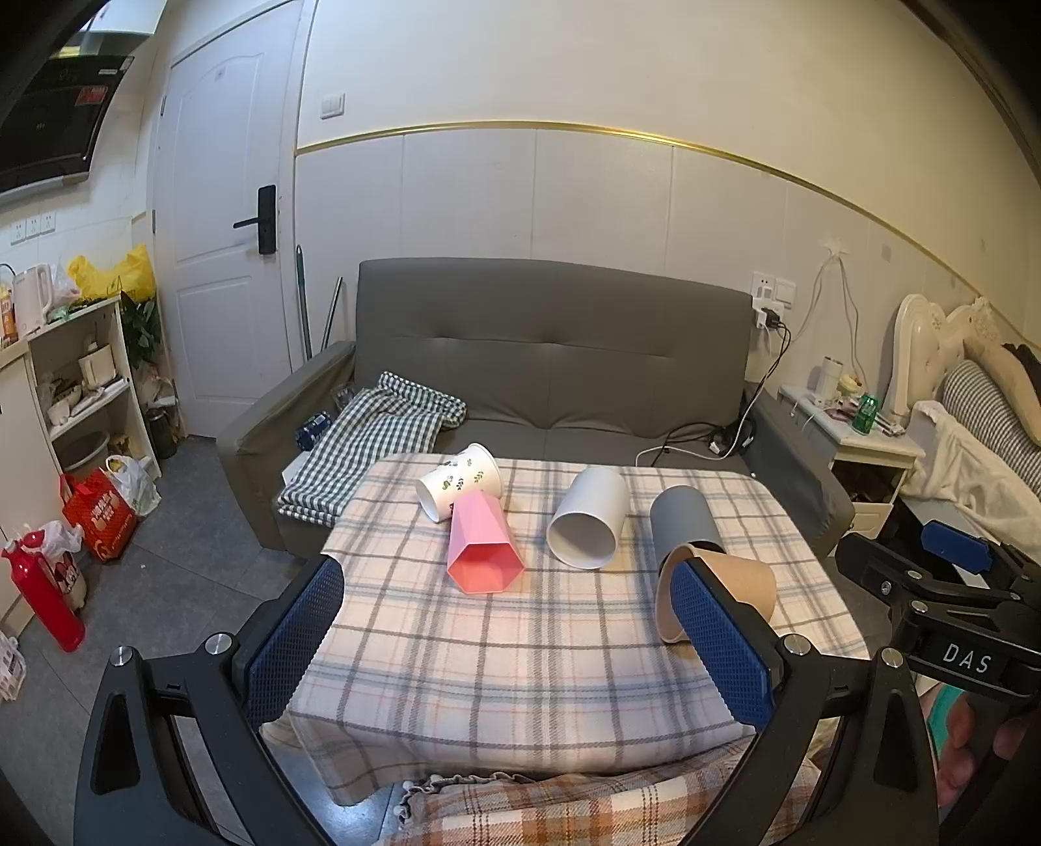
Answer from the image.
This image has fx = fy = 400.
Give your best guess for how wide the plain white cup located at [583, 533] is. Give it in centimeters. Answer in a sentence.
The plain white cup located at [583, 533] is roughly 6.4 centimeters across.

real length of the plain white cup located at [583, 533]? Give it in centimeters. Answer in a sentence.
Lengthwise, the plain white cup located at [583, 533] comes in at around 11.1 centimeters.

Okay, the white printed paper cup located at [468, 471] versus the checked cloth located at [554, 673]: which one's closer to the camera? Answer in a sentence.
Of the two, the white printed paper cup located at [468, 471] and the checked cloth located at [554, 673], the one nearest the camera is the checked cloth.

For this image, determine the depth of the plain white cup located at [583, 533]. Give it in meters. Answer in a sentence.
The plain white cup located at [583, 533] lies at roughly 0.411 meters from the camera.

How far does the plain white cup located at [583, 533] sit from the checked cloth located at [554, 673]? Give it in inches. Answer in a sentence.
The checked cloth located at [554, 673] and the plain white cup located at [583, 533] sit about 6.5 inches from each other.

